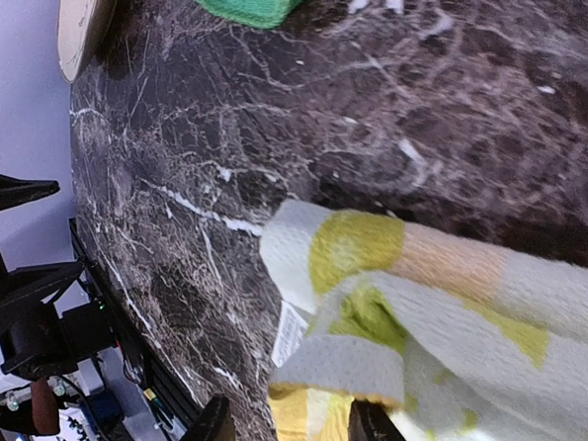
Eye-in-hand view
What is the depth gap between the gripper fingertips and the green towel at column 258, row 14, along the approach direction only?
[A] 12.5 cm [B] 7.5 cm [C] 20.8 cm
[B]
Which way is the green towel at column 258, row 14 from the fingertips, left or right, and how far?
1.3 cm to the left
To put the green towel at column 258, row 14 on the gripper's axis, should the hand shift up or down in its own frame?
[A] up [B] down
[A]
